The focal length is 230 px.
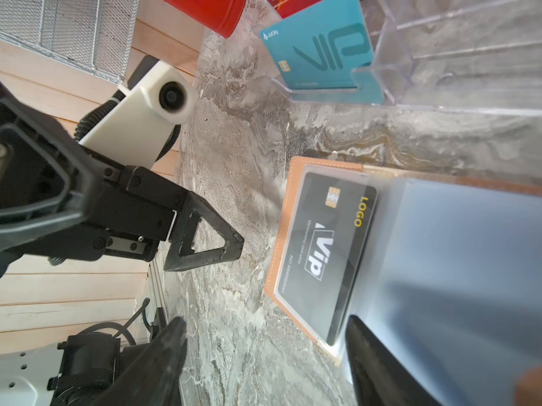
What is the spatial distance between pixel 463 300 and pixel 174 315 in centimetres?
41.5

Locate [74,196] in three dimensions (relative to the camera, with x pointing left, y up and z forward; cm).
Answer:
(7.1, 0.2, 8.1)

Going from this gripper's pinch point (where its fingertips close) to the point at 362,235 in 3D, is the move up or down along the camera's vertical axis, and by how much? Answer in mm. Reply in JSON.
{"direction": "up", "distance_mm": 33}

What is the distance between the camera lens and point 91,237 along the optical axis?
14.7cm

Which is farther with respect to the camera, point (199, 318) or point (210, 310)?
point (199, 318)

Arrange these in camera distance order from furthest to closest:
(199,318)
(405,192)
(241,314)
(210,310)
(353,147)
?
(199,318) → (210,310) → (241,314) → (353,147) → (405,192)

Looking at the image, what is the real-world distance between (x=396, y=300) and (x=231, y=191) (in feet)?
0.692

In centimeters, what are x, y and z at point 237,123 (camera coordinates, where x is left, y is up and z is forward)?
(4.4, 9.6, 29.2)

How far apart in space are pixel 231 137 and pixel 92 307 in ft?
2.039

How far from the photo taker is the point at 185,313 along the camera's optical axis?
35.4 centimetres

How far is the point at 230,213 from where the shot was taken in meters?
0.275

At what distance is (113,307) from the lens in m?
0.630

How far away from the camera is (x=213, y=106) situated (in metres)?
0.379

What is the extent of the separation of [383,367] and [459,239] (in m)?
0.056

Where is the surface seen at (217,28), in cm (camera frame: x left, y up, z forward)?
(8.5, 25.6, 35.3)

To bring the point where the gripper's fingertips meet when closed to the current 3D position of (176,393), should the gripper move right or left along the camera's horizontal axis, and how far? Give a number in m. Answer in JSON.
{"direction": "left", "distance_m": 0.036}

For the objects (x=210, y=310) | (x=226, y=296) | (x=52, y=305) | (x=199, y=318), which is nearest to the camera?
(x=226, y=296)

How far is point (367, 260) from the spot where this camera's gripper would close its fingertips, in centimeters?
6.0

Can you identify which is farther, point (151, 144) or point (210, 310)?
point (210, 310)

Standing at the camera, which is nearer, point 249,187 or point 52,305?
point 249,187

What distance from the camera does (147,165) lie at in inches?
6.87

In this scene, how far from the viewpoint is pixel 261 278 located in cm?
20.5

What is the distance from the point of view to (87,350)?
0.312 metres

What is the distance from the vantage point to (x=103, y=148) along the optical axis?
0.505ft

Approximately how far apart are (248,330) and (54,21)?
53.5 cm

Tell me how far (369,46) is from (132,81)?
163mm

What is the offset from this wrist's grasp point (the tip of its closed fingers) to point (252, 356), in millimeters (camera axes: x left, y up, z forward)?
(15, -75, 103)
